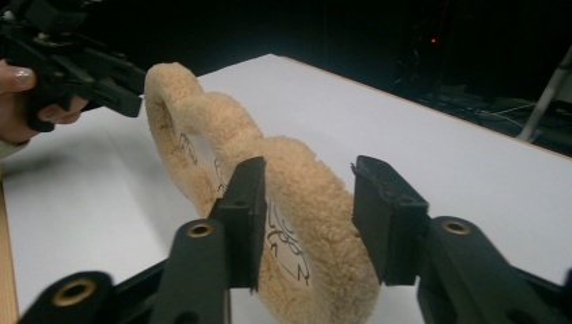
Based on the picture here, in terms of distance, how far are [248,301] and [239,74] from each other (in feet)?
1.453

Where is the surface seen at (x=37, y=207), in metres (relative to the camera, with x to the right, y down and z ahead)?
(-0.260, 0.048, 0.304)

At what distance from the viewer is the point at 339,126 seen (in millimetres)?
410

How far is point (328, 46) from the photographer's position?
5.783ft

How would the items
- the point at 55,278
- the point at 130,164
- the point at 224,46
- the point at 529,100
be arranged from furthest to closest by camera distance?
1. the point at 529,100
2. the point at 224,46
3. the point at 130,164
4. the point at 55,278

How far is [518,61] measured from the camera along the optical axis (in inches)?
67.82

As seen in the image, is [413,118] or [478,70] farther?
[478,70]

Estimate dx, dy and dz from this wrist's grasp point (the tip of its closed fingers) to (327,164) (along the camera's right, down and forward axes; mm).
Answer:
(40, -4, 233)

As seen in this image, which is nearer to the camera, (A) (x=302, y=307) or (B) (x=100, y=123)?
(A) (x=302, y=307)

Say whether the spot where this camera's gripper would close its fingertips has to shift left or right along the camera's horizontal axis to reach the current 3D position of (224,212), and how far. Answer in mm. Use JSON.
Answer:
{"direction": "left", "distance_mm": 24}

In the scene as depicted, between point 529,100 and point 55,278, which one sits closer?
point 55,278

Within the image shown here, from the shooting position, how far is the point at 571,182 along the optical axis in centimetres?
31.1

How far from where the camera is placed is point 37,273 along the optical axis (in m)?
0.244

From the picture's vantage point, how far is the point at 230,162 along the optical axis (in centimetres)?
18.0

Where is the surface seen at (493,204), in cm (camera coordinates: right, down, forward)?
(20.6, 4.2, 28.9)

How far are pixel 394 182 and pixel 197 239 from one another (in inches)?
2.17

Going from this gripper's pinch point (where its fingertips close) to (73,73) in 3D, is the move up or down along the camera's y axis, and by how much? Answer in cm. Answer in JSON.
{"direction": "up", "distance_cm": 9.1}

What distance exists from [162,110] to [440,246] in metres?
0.298

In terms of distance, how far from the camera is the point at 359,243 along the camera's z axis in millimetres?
127

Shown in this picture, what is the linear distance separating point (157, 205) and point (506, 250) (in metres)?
0.326

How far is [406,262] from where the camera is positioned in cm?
7.5

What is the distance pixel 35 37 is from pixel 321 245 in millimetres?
339

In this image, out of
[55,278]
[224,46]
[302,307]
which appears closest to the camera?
[302,307]

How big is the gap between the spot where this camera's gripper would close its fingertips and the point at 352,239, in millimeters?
38

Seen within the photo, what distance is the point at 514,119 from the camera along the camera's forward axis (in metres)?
1.731

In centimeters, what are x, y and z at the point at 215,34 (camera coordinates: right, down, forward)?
(-29.6, -53.6, 123.1)

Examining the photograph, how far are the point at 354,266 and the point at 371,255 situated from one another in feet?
0.150
